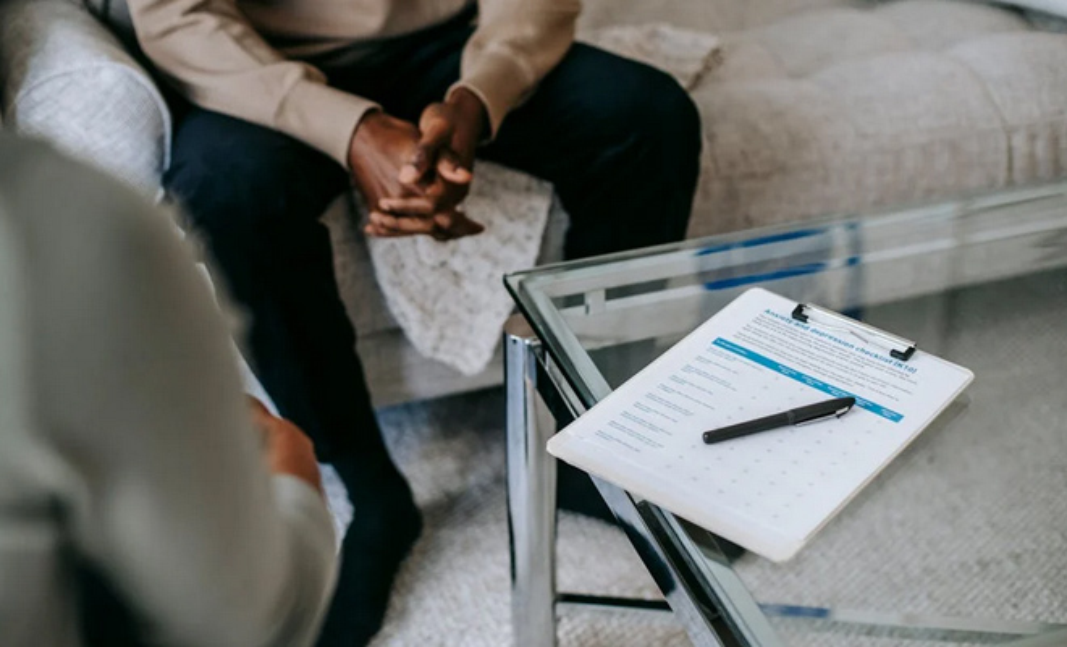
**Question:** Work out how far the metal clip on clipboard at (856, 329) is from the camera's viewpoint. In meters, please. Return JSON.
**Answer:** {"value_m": 1.54}

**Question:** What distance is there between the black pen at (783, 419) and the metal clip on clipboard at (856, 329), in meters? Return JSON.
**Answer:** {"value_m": 0.18}

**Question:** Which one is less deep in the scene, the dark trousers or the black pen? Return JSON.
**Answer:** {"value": "black pen"}

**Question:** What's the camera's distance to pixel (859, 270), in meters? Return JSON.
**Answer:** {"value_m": 1.70}

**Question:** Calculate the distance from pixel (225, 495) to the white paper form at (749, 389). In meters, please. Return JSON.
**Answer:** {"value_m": 0.56}

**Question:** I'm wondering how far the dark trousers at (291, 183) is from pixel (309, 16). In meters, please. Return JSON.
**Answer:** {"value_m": 0.29}

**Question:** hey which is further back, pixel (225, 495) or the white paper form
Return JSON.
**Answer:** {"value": "white paper form"}

